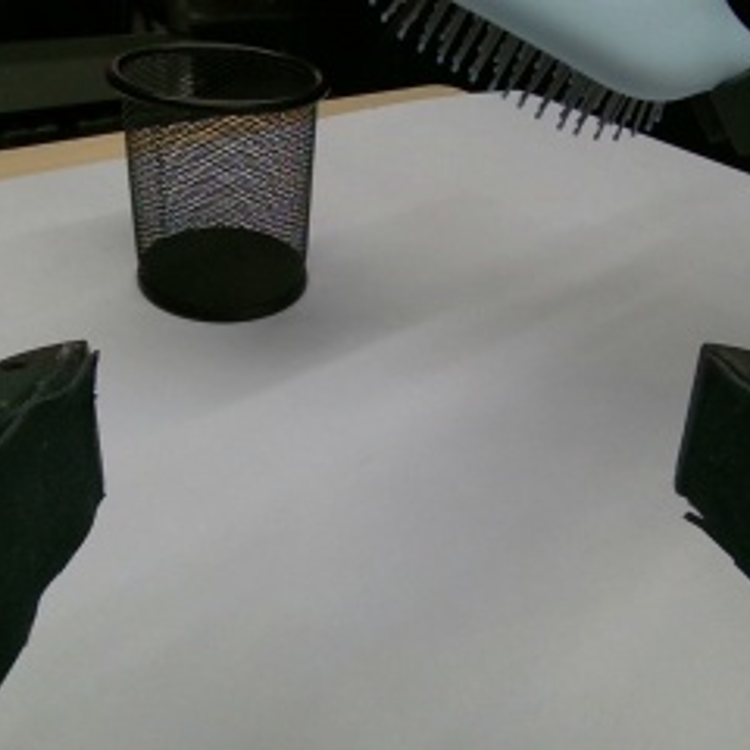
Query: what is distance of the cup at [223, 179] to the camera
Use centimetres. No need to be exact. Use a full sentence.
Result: Looking through the camera, the cup at [223, 179] is about 27 centimetres away.
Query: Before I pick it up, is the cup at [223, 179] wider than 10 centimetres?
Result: no
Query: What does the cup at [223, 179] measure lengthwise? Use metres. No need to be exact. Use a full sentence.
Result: The maximum extent of the cup at [223, 179] is roughly 0.12 metres.
